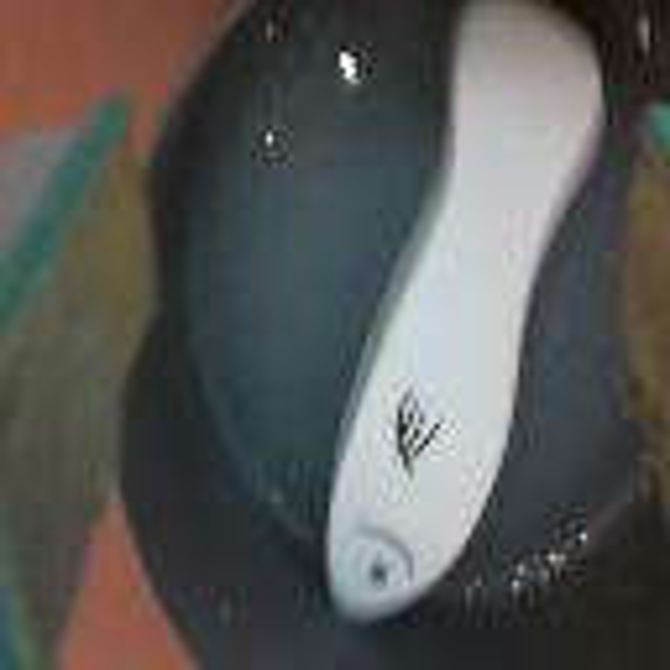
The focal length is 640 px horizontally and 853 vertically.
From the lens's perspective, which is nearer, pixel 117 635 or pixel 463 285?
pixel 463 285

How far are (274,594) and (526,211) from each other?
8.2 centimetres

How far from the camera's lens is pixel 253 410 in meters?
0.141

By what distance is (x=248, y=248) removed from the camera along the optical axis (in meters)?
0.130

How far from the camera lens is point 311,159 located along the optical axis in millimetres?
125

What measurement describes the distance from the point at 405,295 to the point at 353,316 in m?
0.021

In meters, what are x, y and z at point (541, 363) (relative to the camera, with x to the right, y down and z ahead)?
(0.044, 0.004, 0.136)

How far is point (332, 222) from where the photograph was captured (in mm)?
128

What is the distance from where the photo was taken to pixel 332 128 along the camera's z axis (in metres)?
0.122

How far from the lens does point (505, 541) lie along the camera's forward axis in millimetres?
148

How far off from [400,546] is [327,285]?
0.043 metres

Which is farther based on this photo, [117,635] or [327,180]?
[117,635]

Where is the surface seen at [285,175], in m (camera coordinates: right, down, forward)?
(-0.010, -0.025, 0.126)

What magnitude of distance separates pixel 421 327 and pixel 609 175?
43mm

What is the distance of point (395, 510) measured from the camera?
0.415 feet

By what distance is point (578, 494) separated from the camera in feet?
0.475

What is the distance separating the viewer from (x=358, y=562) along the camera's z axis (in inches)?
5.15

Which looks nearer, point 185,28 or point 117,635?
point 185,28

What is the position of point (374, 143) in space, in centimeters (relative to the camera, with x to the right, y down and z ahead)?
(0.8, -2.8, 12.2)

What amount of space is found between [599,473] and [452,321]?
0.054m

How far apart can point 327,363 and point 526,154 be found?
0.052 meters
